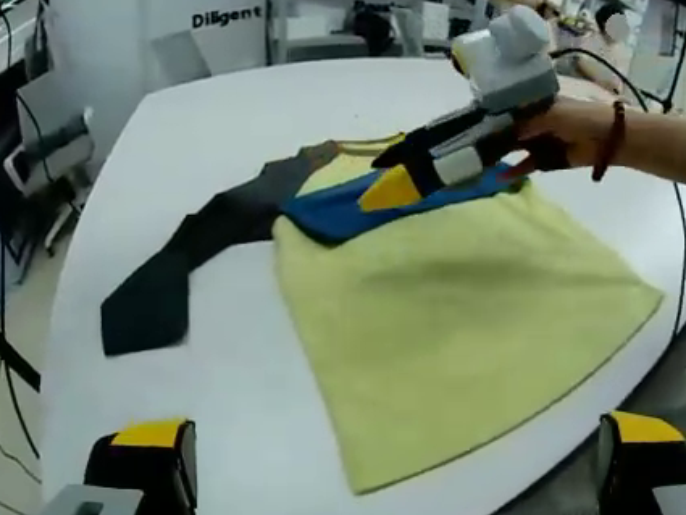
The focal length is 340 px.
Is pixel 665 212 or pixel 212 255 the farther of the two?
pixel 665 212

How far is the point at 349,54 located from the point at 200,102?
1.923 metres

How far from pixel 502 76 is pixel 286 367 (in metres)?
0.256

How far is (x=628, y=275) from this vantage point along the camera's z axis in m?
0.289

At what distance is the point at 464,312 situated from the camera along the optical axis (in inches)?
10.47

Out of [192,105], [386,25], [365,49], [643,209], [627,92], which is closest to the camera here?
[643,209]

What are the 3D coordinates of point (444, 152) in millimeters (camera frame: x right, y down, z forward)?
(72, -77, 233)

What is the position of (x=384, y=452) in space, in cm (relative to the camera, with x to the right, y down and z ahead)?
(2.2, 12.1, 18.7)

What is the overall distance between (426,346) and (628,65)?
17.432ft

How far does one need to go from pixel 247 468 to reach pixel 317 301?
0.472 feet

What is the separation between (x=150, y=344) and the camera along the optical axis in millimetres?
245

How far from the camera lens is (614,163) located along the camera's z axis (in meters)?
0.210

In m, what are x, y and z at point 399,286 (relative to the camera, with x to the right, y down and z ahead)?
(0.048, 0.025, 0.289)

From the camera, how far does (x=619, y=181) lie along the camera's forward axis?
46.4cm

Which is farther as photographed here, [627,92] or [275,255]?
[627,92]

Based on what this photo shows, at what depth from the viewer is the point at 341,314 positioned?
0.883 ft

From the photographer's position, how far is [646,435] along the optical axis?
5.8cm

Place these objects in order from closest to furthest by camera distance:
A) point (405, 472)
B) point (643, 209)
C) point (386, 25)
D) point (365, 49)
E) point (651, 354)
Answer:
point (405, 472) < point (651, 354) < point (643, 209) < point (386, 25) < point (365, 49)

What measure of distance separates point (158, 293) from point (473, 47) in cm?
32.2

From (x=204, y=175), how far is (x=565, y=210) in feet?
1.621

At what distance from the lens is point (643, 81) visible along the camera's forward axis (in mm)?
2812

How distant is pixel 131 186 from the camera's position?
1.447 feet

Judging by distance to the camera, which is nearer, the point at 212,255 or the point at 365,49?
the point at 212,255
